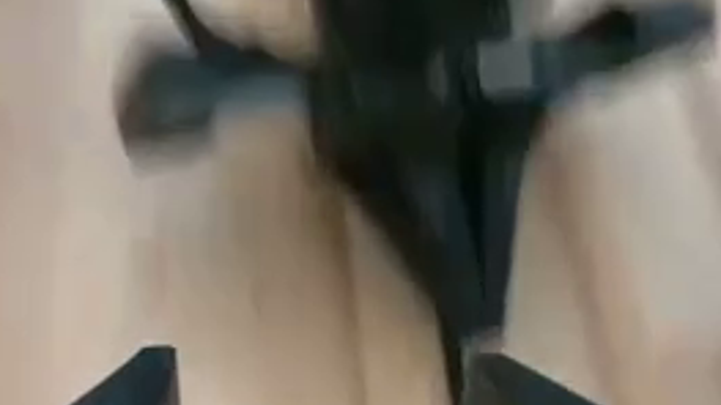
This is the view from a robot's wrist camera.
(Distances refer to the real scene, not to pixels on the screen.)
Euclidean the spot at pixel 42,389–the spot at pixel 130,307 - 38 millimetres.
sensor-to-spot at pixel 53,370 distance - 254 millimetres.
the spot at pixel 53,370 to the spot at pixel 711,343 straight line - 208 millimetres.
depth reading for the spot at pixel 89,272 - 276 millimetres.
